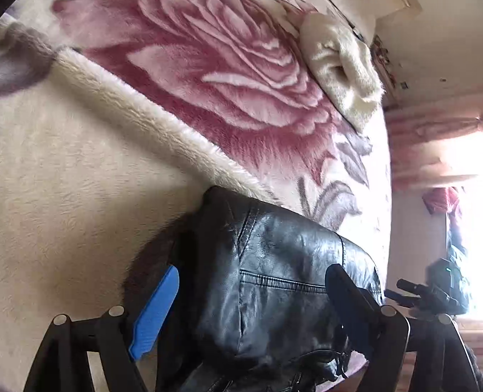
Who is nearer to the camera, the cream fluffy garment seen at (344, 70) or the surface at (347, 294)?
a. the cream fluffy garment seen at (344, 70) b. the surface at (347, 294)
=> b.
What distance is the surface at (157, 204) from the camera at?
a. 7.8 centimetres b. 5.0 centimetres c. 18.9 centimetres d. 12.2 centimetres
=> c.
Calculate the distance from the surface at (405, 150) to the cream fluffy garment seen at (344, 70).
a. 60.3 centimetres b. 131.1 centimetres c. 27.8 centimetres d. 284.6 centimetres
=> b.
From the camera, how far is the surface at (371, 187)?
a. 26.2 centimetres b. 55.4 centimetres
=> b.
depth of the surface at (432, 197)
a. 181.4 centimetres b. 105.2 centimetres c. 35.4 centimetres d. 61.0 centimetres
=> b.
